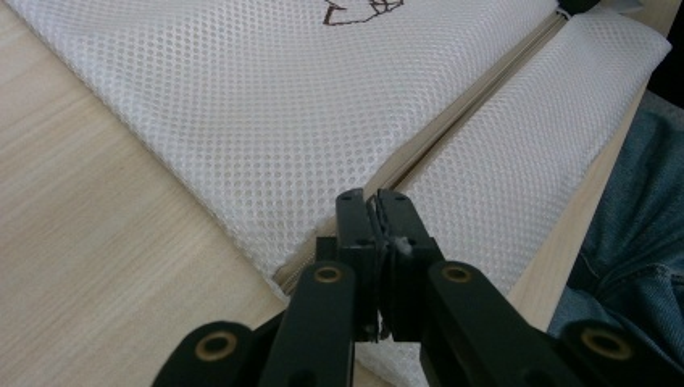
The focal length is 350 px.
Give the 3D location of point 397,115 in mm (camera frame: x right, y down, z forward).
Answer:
(27, -39, 173)

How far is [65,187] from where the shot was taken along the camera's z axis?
0.136 m

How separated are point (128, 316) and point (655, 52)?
1.124 feet

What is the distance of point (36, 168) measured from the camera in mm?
136

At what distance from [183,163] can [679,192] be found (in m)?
0.354

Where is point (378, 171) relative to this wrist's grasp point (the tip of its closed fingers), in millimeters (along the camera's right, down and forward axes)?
(7, -17, 46)

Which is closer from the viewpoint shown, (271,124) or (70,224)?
(70,224)

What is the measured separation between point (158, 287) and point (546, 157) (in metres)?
0.192

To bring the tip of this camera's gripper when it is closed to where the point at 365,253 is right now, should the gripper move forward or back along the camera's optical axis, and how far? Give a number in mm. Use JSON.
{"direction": "back", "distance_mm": 33}

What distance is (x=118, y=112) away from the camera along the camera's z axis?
0.150 meters

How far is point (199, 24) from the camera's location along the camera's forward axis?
0.584 feet

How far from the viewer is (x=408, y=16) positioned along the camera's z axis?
21.3 centimetres

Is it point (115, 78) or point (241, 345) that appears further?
point (115, 78)

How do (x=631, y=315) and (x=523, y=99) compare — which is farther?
(x=631, y=315)

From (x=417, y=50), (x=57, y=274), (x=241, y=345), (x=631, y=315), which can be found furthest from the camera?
(x=631, y=315)

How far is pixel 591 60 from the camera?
0.227 m

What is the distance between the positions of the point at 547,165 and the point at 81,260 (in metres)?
0.214

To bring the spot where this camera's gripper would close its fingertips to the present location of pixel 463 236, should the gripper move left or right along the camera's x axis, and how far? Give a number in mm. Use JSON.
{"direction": "right", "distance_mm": 45}

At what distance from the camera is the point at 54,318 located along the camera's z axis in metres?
0.118

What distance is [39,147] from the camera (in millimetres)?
140

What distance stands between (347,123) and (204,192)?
72mm

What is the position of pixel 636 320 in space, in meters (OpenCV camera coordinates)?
(0.202, 0.087, 0.239)

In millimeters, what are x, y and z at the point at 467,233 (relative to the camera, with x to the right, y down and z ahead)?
(56, 18, 157)

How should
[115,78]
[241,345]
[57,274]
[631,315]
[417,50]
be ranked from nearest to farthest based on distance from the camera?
[241,345], [57,274], [115,78], [417,50], [631,315]

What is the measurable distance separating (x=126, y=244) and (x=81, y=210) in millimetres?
23

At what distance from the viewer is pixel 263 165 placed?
5.94 inches

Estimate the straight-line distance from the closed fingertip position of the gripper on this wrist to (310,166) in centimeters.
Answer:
5.0
